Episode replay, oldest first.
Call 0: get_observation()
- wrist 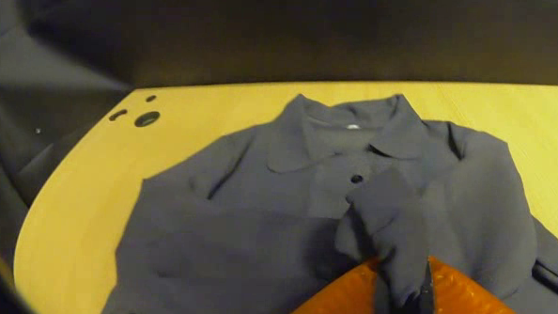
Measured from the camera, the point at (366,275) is 5 in away.
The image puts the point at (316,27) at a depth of 18 in.
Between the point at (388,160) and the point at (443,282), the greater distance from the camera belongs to the point at (388,160).
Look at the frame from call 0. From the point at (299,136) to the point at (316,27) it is 8 in.
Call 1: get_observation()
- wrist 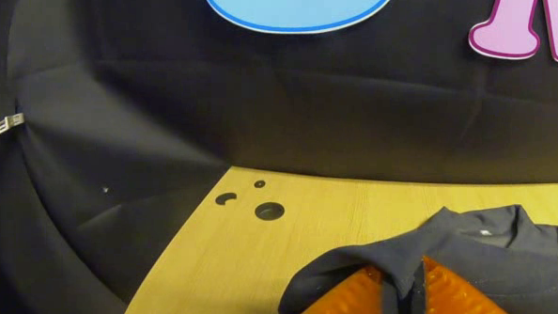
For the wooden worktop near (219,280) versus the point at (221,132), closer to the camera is the wooden worktop near (219,280).
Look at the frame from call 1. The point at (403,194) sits 21 in from the camera.
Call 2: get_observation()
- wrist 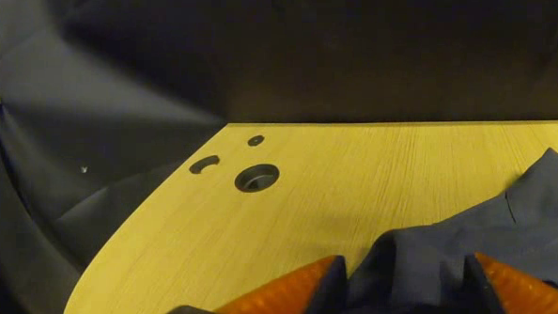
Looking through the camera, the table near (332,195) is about 11 in away.
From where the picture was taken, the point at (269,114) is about 17 in away.
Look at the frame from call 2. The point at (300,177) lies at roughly 13 in from the camera.
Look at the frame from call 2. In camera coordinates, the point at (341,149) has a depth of 13 in.
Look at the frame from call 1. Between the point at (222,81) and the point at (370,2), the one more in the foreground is the point at (370,2).
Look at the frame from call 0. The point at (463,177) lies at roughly 10 in from the camera.
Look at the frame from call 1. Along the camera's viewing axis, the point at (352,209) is 21 in out.
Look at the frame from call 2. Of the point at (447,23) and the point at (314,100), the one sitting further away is the point at (314,100).
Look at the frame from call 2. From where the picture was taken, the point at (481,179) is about 9 in away.
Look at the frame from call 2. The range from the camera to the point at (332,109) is 15 in.
